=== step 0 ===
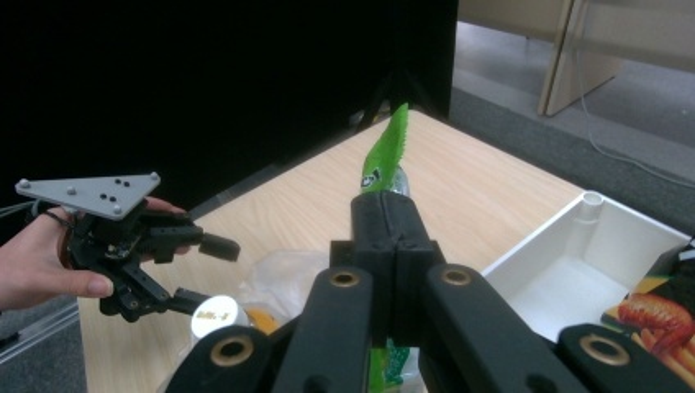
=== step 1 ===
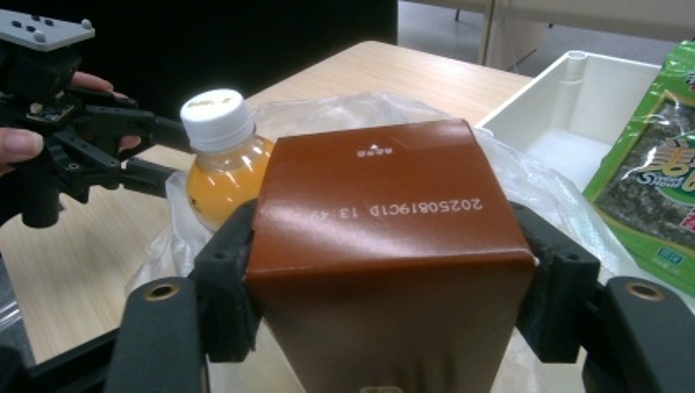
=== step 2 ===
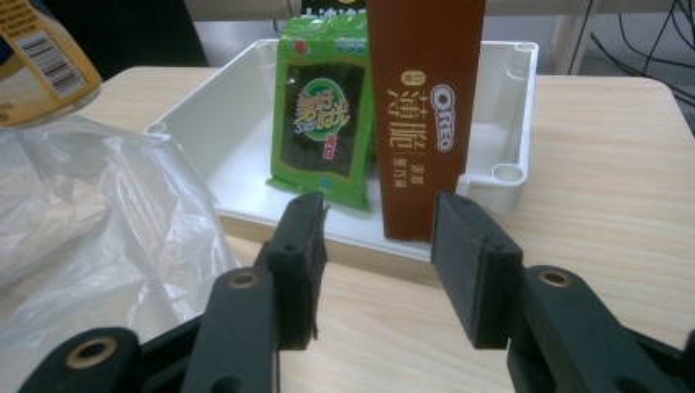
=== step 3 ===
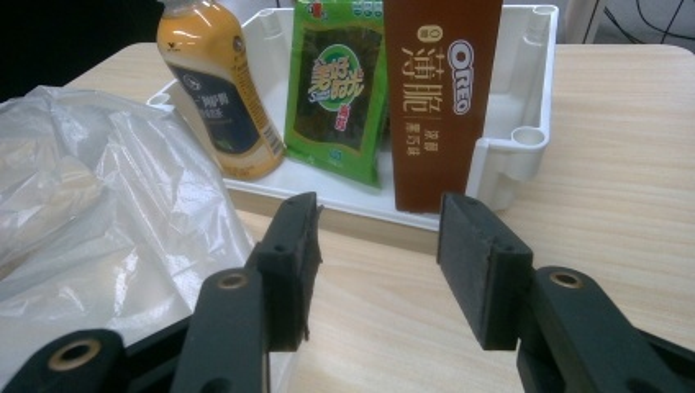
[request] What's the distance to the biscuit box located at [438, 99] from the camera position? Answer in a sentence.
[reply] The biscuit box located at [438, 99] has a depth from the camera of 0.19 m.
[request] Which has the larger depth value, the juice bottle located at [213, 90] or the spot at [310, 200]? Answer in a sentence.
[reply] In this photo, of the juice bottle located at [213, 90] and the spot at [310, 200], the more distant one is the juice bottle located at [213, 90].
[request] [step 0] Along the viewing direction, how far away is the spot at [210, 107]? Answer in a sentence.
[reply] The z-distance from the camera to the spot at [210, 107] is 1.24 m.
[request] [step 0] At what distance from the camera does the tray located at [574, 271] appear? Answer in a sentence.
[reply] The tray located at [574, 271] has a depth from the camera of 0.38 m.
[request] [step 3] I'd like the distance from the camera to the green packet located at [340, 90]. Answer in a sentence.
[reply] Looking through the camera, the green packet located at [340, 90] is about 0.28 m away.
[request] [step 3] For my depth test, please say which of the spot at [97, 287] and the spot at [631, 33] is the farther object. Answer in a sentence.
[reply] Of the spot at [97, 287] and the spot at [631, 33], the one sitting further away is the spot at [631, 33].
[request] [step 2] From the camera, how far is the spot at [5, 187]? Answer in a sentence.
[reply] Along the camera's viewing axis, the spot at [5, 187] is 0.28 m out.
